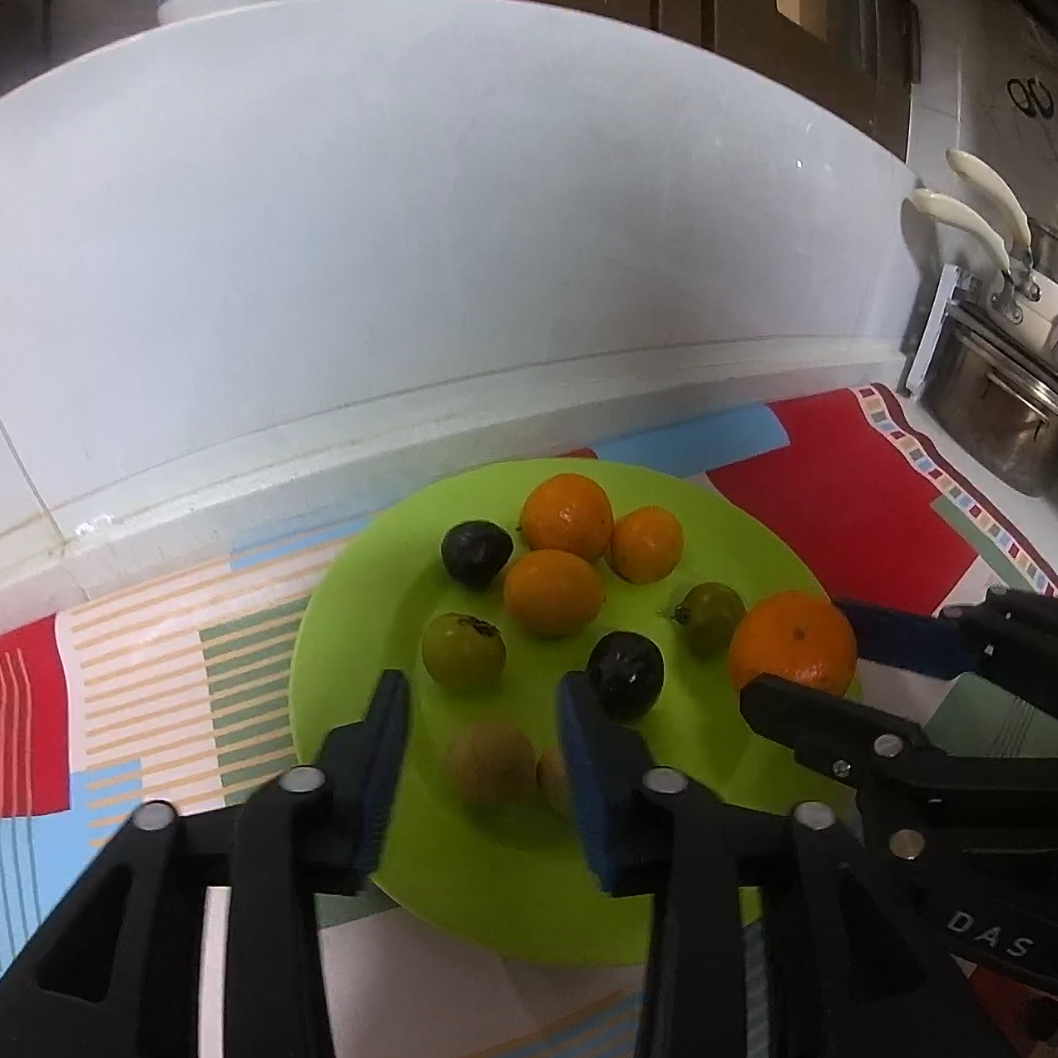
Query: Turn the photo upside down with a half-turn. Is the orange at [796, 638] then to the right or left of the brown-green fruit at [463, 653]? Answer in JSON.
Result: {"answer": "left"}
Query: Would turning the camera to the right make the orange at [796, 638] drift toward the edge of the frame? Answer in JSON.
Result: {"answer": "no"}
